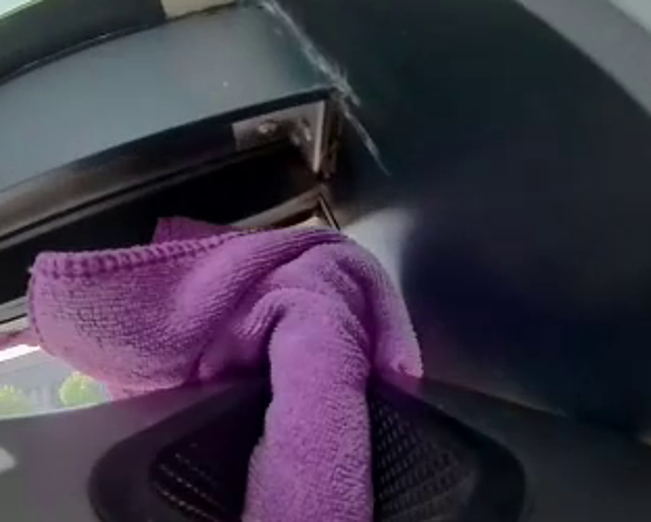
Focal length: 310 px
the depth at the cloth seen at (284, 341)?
It's about 9.0 centimetres away.

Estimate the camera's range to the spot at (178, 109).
Approximately 8.2 centimetres.

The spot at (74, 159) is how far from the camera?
About 7.4 centimetres from the camera.

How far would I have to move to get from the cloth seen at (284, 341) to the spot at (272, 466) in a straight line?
Straight line: 3.5 centimetres.

